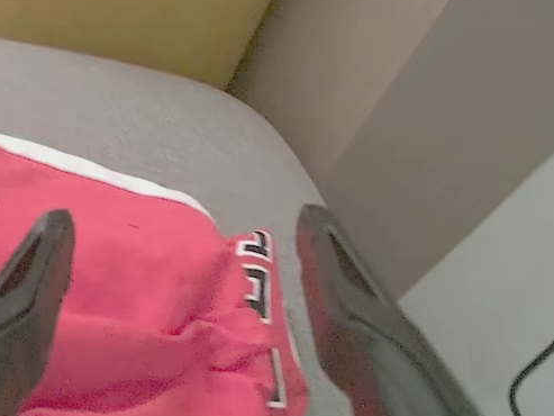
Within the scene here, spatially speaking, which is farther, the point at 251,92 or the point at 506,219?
the point at 506,219

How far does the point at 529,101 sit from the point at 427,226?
0.167 metres

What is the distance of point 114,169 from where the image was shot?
0.317 meters

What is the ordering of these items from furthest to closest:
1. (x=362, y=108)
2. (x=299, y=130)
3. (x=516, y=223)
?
(x=516, y=223), (x=299, y=130), (x=362, y=108)

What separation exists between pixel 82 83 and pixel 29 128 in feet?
0.263

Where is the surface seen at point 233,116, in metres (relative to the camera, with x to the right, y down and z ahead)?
(-0.037, -0.076, 0.456)

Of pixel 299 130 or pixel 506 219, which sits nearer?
pixel 299 130

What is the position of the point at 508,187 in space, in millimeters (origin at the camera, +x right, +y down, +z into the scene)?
(234, -23, 617)

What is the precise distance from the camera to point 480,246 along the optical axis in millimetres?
660

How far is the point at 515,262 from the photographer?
0.629 metres

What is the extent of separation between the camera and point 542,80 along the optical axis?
0.494 m

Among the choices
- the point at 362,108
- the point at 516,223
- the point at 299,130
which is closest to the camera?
the point at 362,108

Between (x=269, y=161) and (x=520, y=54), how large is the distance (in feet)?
0.693

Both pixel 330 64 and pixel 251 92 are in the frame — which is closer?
pixel 330 64

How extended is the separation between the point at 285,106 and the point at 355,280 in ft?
1.453

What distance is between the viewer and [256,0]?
0.510m

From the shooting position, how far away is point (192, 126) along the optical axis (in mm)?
406

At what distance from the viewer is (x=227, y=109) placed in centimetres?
46.2

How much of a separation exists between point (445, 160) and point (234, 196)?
0.251 m

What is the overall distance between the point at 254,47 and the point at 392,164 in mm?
180

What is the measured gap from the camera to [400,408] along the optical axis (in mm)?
74

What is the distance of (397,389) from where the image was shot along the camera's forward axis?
76 mm

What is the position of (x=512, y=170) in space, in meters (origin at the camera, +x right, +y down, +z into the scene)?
(0.229, -0.038, 0.594)
